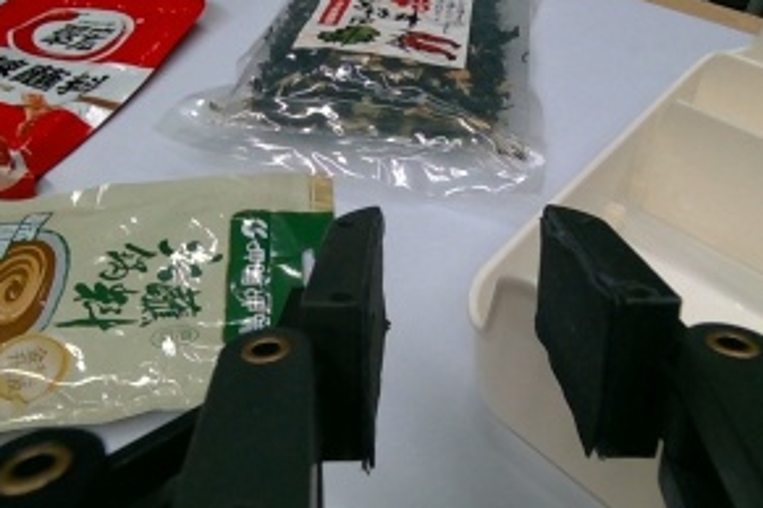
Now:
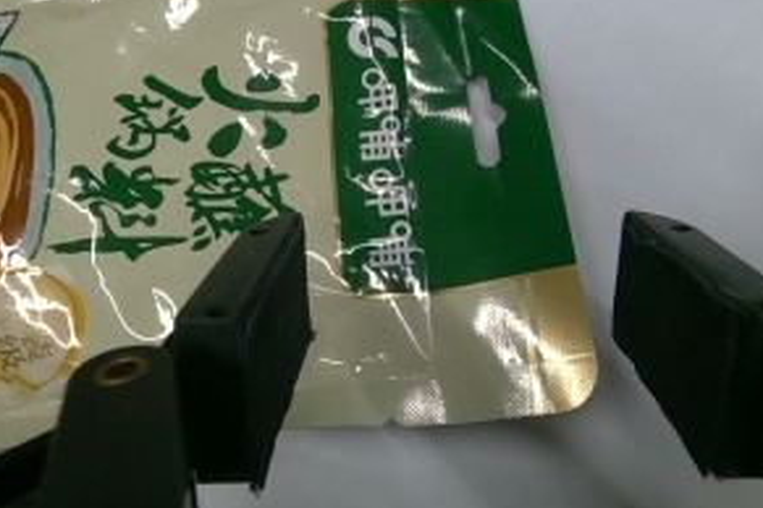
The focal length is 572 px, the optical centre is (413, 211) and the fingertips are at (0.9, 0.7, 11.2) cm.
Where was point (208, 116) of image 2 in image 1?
[159, 261]
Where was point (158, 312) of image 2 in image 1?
[113, 358]
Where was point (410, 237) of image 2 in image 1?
[263, 321]
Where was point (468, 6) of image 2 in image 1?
[307, 216]
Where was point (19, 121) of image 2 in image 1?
[47, 263]
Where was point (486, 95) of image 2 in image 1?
[311, 256]
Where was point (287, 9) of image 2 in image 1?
[210, 214]
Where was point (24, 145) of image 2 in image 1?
[48, 274]
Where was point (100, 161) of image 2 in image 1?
[94, 281]
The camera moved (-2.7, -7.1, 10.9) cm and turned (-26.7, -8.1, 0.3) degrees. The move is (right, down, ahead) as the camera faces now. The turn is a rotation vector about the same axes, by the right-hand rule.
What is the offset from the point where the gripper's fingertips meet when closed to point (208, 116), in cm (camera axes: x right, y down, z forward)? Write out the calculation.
In image 1: (159, 261)
Lens distortion: small
With the camera's turn undone = (159, 261) rotated by (26.7, 8.1, -0.3) degrees = (238, -11)
Disparity in y = -11 - 116 = -127 px
Pixels from centre = -11 - 211 = -222 px
Depth = (focal length * move down - pixels from centre * move ahead) / disparity = (572 * (-7.1) - (-222) * 10.9) / (-127) = (-4061.2 - (-2419.8)) / (-127) = -1641.4 / (-127) = 12.9 cm
Right of the camera = (x - centre x) * depth / focal length = (208 - 413) * 12.9 / 572 = -4.6 cm
Down from the camera = (y - centre y) * depth / focal length = (116 - 211) * 12.9 / 572 = -2.1 cm
From the fingertips = (right, down, depth) - fingertips = (-4.6, -2.1, 12.9) - (0.9, 0.7, 11.2) = (-5.5, -2.8, 1.7) cm
Between the fingers? no
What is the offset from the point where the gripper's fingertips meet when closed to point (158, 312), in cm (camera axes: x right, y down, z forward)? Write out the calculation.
In image 1: (113, 358)
Lens distortion: small
With the camera's turn undone = (113, 358) rotated by (26.7, 8.1, -0.3) degrees = (213, 87)
Disparity in y = 87 - 312 = -225 px
Pixels from centre = 87 - 211 = -124 px
Depth = (focal length * move down - pixels from centre * move ahead) / disparity = (572 * (-7.1) - (-124) * 10.9) / (-225) = (-4061.2 - (-1351.6)) / (-225) = -2709.6 / (-225) = 12.0 cm
Right of the camera = (x - centre x) * depth / focal length = (158 - 413) * 12.0 / 572 = -5.3 cm
Down from the camera = (y - centre y) * depth / focal length = (312 - 211) * 12.0 / 572 = 2.1 cm
From the fingertips = (right, down, depth) - fingertips = (-5.3, 2.1, 12.0) - (0.9, 0.7, 11.2) = (-6.2, 1.4, 0.8) cm
Between the fingers? no
